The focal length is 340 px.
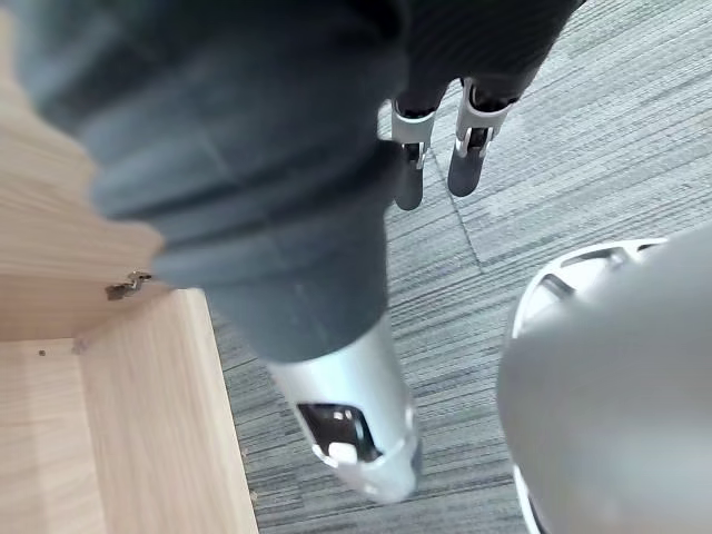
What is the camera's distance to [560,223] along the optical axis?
0.513 m

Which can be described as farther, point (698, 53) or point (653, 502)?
point (698, 53)

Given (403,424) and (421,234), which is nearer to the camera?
(403,424)

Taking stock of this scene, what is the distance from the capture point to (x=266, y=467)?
0.672 meters

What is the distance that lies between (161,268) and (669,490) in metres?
0.162

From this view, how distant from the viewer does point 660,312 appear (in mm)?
98

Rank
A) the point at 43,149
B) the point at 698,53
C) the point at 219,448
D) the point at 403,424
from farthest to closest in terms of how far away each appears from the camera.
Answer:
the point at 219,448 → the point at 698,53 → the point at 43,149 → the point at 403,424

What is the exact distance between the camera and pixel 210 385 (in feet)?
2.251

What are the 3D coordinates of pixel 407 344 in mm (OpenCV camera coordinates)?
(107, 111, 584)

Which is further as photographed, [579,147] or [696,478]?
[579,147]

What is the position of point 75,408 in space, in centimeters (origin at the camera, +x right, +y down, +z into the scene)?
(-61.0, 29.1, 76.0)

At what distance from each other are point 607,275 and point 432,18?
0.113 metres

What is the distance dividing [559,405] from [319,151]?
12.1cm

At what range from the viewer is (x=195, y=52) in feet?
0.129

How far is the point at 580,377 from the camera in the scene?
110 mm

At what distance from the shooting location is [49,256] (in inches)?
18.55

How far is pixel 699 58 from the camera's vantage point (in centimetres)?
46.2

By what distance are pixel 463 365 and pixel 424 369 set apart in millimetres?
64

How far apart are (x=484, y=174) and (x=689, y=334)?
0.520 m

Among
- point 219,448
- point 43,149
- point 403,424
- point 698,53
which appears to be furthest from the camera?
point 219,448

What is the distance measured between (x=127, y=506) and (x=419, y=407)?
0.644 m

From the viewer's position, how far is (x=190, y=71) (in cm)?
4.1

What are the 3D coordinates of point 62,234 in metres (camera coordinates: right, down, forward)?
(-0.375, -0.061, 0.447)
